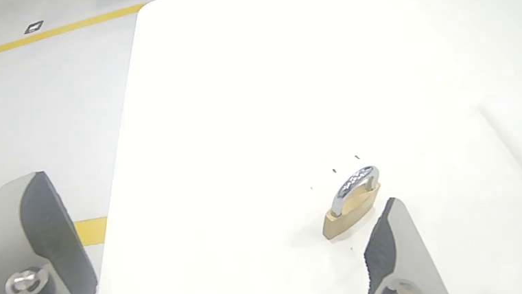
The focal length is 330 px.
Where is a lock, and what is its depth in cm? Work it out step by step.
Pixel: (356, 196)
Endpoints: (323, 230), (378, 174)
Size in the image = √((378 - 323)² + (230 - 174)²) = 78 px
True size ≈ 5.1 cm
Depth = focal length × true size / size in the image = 330 × 5.1 / 78 = 21.6 cm
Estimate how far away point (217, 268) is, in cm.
24.9
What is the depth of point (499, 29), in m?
0.313
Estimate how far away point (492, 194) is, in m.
0.232
